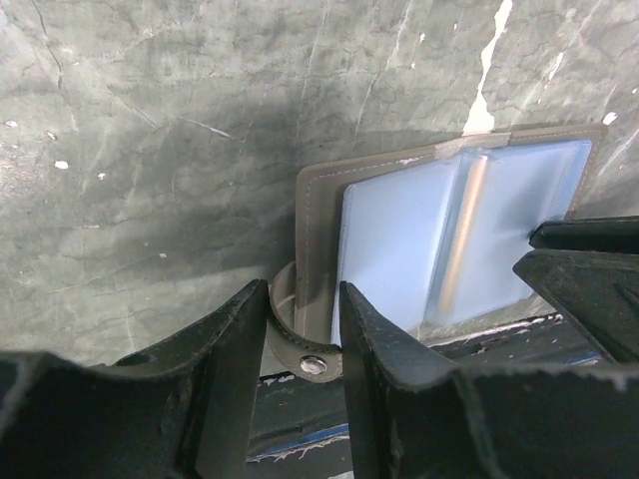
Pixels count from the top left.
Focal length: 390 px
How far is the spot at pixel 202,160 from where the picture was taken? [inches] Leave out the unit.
5.2
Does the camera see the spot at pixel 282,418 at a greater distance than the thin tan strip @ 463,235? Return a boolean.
True
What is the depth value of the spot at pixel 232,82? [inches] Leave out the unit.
4.8
